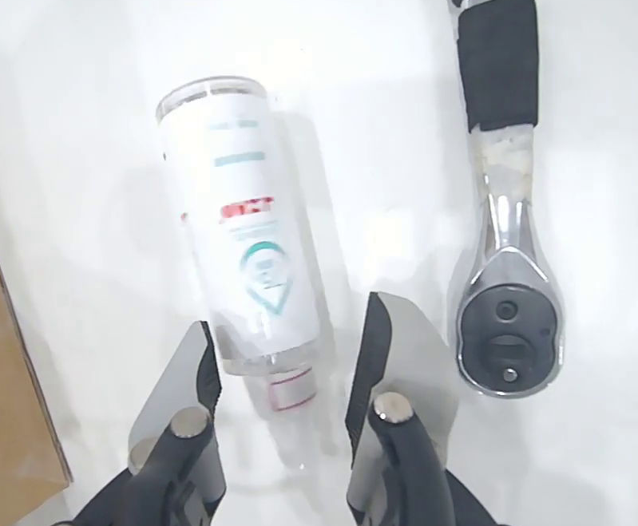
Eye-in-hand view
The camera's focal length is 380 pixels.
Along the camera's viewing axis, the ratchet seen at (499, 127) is 11.2 cm out.
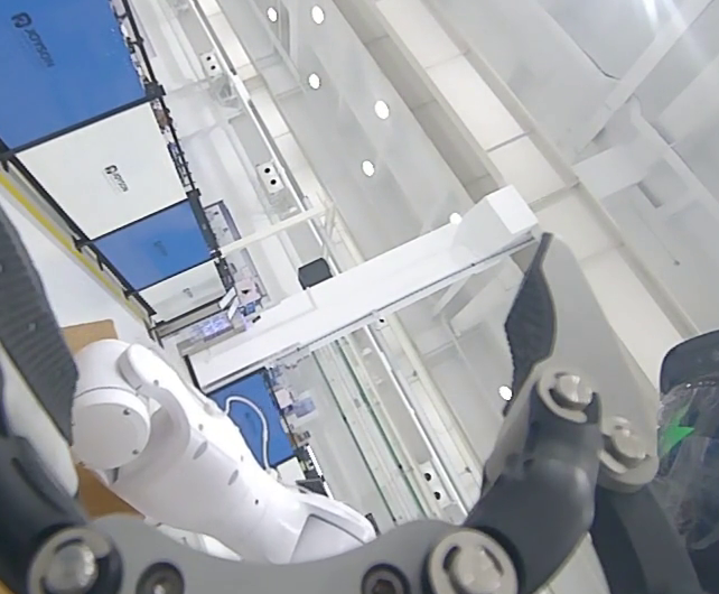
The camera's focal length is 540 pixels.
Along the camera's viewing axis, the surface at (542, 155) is 545.9 cm out.
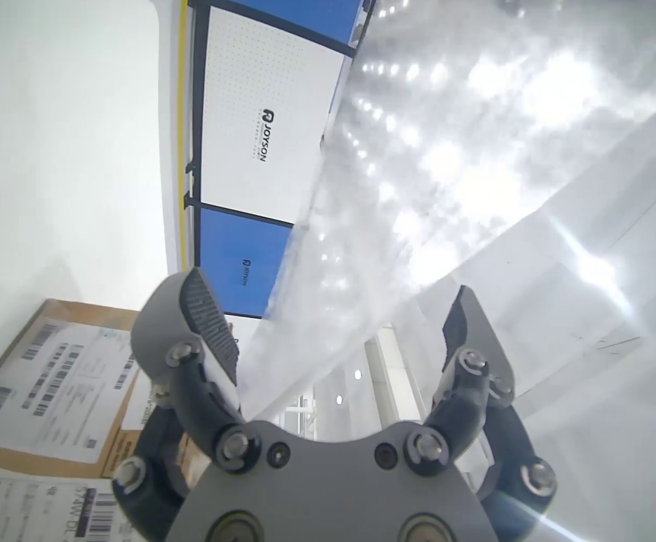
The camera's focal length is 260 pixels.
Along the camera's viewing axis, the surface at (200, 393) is 7.2 cm out.
